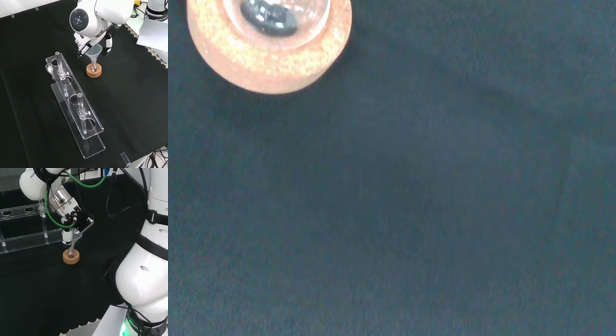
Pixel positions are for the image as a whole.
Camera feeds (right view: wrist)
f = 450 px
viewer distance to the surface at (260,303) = 23.3 cm.
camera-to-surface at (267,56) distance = 21.6 cm.
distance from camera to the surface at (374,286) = 25.8 cm.
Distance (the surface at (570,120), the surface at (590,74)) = 4.4 cm.
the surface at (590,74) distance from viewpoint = 34.7 cm.
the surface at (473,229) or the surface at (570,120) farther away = The surface at (570,120).
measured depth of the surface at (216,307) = 22.5 cm.
